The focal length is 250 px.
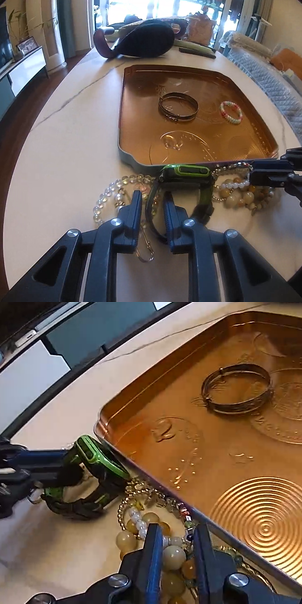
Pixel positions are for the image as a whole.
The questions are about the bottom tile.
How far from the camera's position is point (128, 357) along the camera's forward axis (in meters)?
0.336

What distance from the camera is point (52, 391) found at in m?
1.095

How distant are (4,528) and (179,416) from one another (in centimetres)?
20.4

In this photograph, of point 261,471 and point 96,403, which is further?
point 96,403

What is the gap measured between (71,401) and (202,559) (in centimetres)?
28.7

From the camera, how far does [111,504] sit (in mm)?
181

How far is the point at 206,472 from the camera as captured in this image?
6.53 inches

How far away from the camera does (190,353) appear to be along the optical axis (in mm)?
263

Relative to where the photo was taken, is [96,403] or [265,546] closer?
[265,546]

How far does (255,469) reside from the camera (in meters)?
0.152

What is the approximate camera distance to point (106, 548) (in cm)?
16.1

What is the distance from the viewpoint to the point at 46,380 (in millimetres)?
1055

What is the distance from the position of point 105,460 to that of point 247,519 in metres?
0.096

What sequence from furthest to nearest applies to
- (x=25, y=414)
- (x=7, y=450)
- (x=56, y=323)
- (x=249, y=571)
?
1. (x=25, y=414)
2. (x=56, y=323)
3. (x=7, y=450)
4. (x=249, y=571)

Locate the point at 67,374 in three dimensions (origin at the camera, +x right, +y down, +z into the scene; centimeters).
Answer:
(-39.9, -36.9, 111.1)

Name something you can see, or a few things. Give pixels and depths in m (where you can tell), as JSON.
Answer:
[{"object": "gold tray", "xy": [265, 528], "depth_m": 0.126}, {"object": "metal bangle", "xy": [236, 408]}, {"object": "green-and-black watch", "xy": [101, 466], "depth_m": 0.163}]

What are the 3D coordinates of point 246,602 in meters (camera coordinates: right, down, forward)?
(0.028, 0.045, 0.062)

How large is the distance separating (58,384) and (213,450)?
1093 millimetres
